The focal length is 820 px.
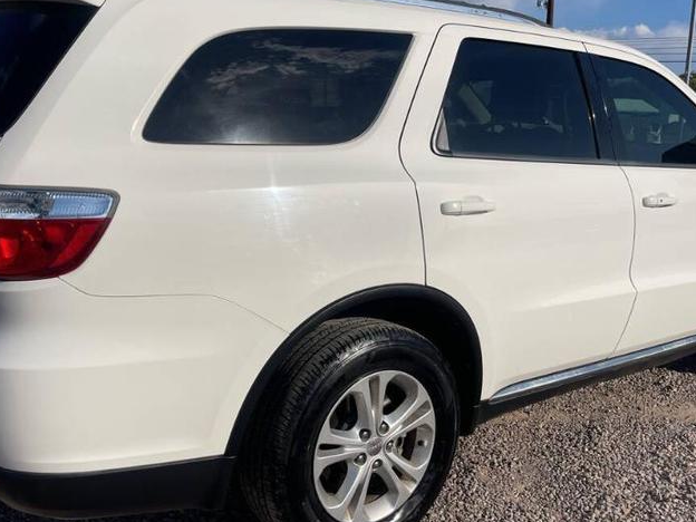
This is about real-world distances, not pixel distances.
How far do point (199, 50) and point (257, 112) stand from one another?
0.78ft

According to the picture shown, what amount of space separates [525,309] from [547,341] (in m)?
0.22

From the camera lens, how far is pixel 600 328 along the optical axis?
3.36m

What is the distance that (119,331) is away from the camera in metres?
2.13

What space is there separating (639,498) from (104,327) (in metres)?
2.17

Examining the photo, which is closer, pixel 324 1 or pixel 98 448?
pixel 98 448

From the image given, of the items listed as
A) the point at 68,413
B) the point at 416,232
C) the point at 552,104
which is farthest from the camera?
the point at 552,104

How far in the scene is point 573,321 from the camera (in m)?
3.24

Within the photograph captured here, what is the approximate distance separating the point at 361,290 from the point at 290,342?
291mm

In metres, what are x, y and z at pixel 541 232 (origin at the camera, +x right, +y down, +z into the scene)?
(0.72, -0.11, 3.04)

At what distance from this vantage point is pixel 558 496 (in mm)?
3139

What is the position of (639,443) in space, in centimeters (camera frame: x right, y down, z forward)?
(132, 82, 364)

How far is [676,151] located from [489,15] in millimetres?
1150

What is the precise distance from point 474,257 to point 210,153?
3.35 feet

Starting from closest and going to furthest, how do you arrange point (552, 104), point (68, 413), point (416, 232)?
1. point (68, 413)
2. point (416, 232)
3. point (552, 104)

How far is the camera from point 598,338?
3.38 metres

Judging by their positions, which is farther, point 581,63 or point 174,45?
point 581,63

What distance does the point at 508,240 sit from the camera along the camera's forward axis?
2.93 metres

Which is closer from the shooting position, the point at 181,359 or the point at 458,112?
the point at 181,359

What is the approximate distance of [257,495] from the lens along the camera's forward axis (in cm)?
250

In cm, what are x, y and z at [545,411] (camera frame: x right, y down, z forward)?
(98, 74, 399)

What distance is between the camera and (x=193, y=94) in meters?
2.34

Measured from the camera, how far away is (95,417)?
2.14m
